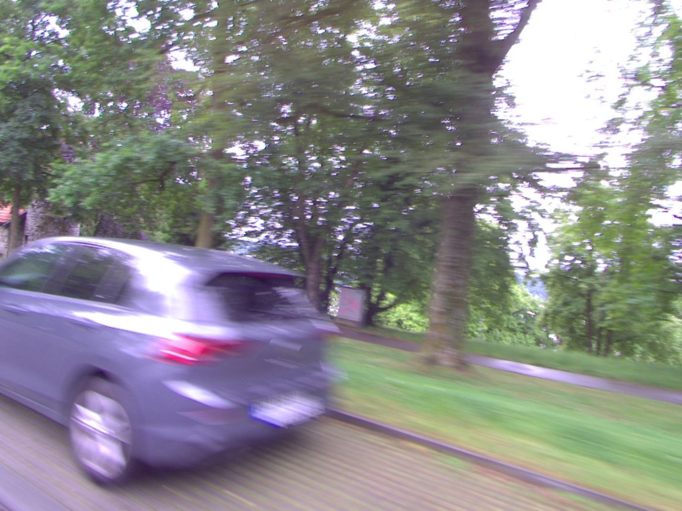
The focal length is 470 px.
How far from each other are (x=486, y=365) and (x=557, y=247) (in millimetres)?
20010

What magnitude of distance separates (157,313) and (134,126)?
1235 cm

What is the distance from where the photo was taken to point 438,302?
30.5 feet

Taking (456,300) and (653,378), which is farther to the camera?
(653,378)

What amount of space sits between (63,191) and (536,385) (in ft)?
45.3

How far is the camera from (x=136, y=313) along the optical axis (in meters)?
2.93

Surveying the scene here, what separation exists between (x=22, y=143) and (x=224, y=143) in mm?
12897

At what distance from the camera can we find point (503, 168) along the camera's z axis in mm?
5217

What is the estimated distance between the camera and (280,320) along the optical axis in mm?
3174

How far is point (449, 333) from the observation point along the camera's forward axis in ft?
29.8

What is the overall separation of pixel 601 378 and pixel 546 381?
299 centimetres

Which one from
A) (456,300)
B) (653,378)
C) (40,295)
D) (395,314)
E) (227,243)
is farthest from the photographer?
(395,314)

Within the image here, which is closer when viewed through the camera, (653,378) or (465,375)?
(465,375)

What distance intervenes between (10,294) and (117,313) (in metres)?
1.30

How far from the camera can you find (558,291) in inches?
1182

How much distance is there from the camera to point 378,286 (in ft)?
63.1

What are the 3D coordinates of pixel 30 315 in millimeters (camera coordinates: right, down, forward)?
(-2167, 406, 3382)

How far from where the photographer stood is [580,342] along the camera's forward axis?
3006 centimetres

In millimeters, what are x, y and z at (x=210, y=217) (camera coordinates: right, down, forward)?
(-4052, -1134, 15012)

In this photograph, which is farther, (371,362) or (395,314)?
(395,314)

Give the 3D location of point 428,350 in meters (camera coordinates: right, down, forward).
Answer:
(1.73, 1.80, 9.15)

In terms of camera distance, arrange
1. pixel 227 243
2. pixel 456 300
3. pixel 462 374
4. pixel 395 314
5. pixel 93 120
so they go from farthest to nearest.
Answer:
pixel 395 314
pixel 227 243
pixel 93 120
pixel 456 300
pixel 462 374

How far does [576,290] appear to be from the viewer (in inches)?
1187
